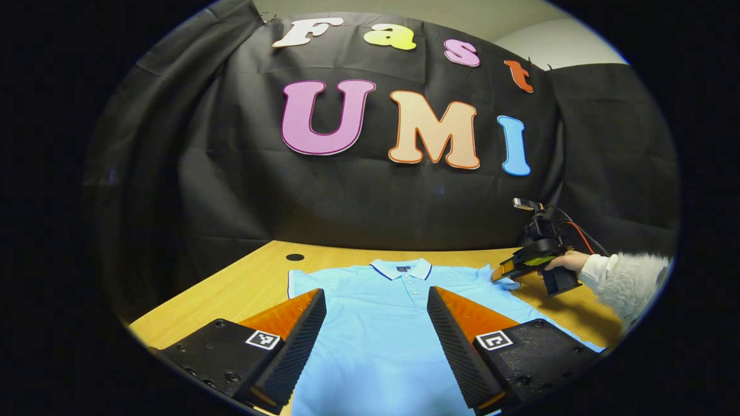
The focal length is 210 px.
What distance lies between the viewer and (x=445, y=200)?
0.635 m

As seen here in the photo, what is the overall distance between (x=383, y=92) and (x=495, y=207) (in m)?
0.604

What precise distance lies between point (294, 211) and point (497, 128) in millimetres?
805

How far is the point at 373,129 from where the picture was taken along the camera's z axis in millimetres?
596

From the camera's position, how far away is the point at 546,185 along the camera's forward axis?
0.602m

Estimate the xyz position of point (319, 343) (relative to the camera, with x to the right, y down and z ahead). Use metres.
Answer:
(-0.069, 0.201, 0.204)

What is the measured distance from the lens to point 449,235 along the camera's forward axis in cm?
65.3

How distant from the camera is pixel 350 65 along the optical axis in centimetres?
55.2

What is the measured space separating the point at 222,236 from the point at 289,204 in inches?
12.14

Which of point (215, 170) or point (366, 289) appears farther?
point (215, 170)

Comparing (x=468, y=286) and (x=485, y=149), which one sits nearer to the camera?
(x=468, y=286)

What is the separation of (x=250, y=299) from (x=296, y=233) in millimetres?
382

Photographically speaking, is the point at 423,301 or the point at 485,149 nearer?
the point at 423,301

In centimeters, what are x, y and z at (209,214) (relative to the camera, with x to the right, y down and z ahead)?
(-59.9, 3.0, 58.2)

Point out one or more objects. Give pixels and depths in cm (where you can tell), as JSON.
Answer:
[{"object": "wooden table", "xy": [246, 290], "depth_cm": 30.3}, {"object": "fluffy white cuff", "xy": [628, 280]}, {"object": "light blue polo shirt", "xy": [380, 334], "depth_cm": 22.8}]

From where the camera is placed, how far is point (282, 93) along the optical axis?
0.555 meters

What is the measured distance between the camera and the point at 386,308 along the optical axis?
0.301 m

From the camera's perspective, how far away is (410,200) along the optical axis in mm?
633
